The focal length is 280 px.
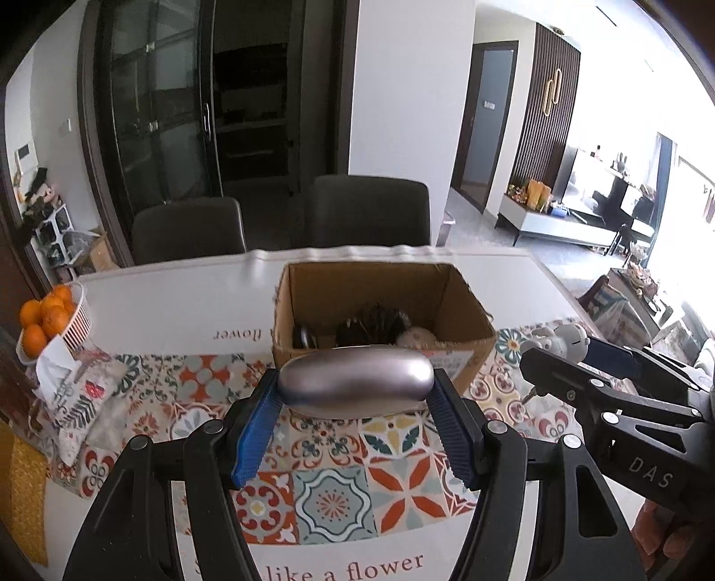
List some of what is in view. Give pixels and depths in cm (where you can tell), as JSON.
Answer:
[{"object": "smooth silver oval case", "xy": [356, 383], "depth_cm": 9.5}, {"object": "floral cloth pouch", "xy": [85, 398]}, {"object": "white table", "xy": [179, 304], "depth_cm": 49.0}, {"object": "open cardboard box", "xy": [465, 300], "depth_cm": 33.8}]

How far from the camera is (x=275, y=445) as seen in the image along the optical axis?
31.7cm

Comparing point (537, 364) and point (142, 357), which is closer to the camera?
point (537, 364)

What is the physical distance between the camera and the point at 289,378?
3.78 inches

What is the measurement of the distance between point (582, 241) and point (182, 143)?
150.92 inches

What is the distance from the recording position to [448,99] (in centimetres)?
107.3

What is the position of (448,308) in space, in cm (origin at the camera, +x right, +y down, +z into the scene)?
(13.9, 0.7, 38.8)

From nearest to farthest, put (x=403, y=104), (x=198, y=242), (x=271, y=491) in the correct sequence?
(x=271, y=491)
(x=198, y=242)
(x=403, y=104)

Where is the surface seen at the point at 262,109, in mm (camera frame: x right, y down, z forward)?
(-1083, -2299, 2527)

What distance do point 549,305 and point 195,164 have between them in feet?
5.677

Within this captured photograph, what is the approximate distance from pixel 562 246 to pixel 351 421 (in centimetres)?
339.7

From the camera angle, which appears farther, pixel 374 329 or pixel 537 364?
pixel 374 329

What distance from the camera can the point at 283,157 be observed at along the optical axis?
2850 mm

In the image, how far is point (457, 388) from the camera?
1.062ft

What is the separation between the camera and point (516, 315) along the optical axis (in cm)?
52.4

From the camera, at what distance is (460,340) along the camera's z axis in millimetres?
356

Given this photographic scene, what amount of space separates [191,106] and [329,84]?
2.435 feet

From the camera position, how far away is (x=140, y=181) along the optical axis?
1.166 meters
